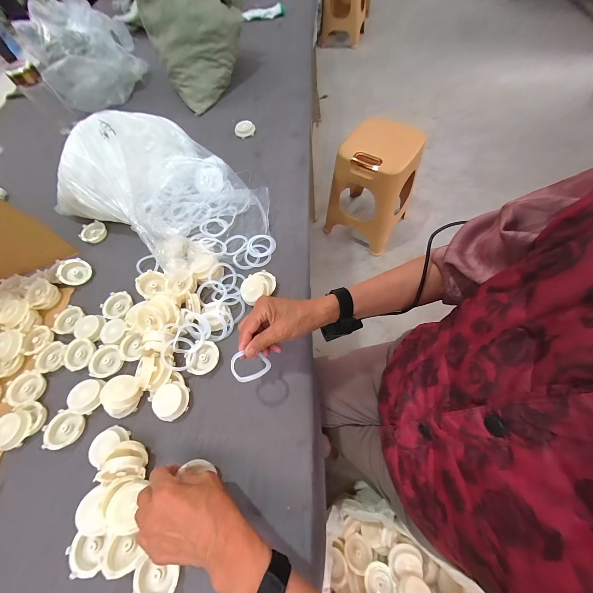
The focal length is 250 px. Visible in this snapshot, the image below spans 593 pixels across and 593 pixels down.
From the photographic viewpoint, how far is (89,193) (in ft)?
1.765

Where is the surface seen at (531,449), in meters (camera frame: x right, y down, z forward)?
(0.161, 0.105, 0.174)

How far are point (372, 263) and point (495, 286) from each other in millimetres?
1124

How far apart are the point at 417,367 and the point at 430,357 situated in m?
0.026

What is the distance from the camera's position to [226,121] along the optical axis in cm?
84.5

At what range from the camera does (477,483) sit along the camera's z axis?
0.674 ft

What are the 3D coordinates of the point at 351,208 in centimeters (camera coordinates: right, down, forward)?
(33.4, -53.6, 154.9)

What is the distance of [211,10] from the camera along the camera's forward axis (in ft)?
2.536

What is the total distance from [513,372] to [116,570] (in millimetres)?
497

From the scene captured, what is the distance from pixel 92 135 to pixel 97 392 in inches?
20.64

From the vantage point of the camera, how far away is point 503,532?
187 millimetres

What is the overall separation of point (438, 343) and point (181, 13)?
1.064 metres

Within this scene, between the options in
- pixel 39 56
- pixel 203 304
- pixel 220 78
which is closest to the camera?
pixel 203 304

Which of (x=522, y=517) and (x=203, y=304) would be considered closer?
(x=522, y=517)

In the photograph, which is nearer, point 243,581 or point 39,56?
point 243,581

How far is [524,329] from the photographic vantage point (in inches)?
7.94

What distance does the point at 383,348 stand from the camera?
0.570 meters

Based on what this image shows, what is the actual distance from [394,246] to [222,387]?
120.3 cm

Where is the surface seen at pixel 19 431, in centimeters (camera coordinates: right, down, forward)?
(-45.0, 21.9, 41.3)

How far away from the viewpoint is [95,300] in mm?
533

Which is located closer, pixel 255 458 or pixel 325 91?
pixel 255 458

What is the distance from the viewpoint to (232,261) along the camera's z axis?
53.6 centimetres

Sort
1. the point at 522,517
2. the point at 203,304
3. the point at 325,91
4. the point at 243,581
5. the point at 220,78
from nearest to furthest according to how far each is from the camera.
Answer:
the point at 522,517
the point at 243,581
the point at 203,304
the point at 220,78
the point at 325,91
